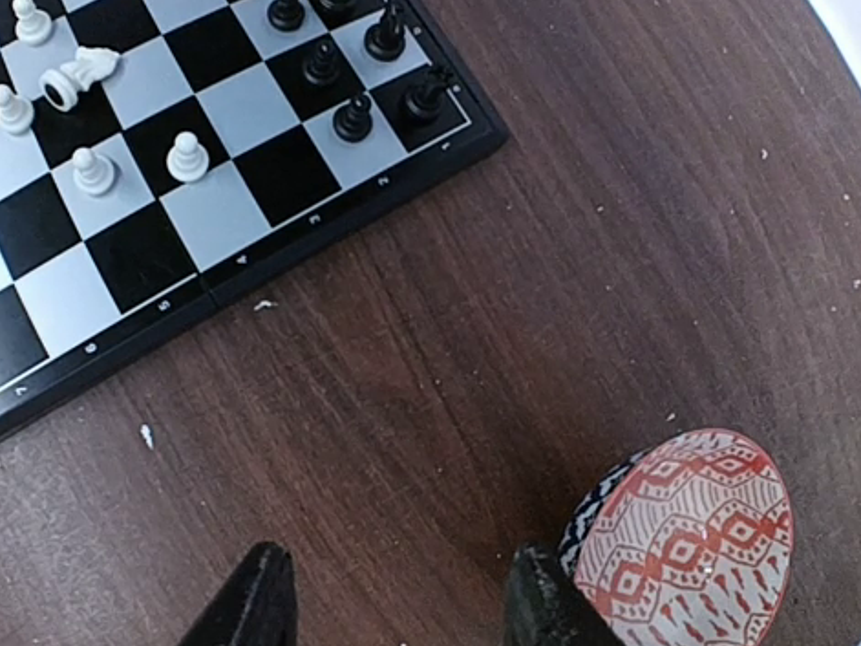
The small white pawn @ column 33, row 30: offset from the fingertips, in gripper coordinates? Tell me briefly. It's 0.148 metres left, 0.078 metres up and 0.169 metres forward.
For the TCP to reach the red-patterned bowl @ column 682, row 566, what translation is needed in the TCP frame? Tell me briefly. Move 0.133 metres right, 0.148 metres down and 0.095 metres forward.
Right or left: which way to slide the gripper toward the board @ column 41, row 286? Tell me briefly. Left, I think.
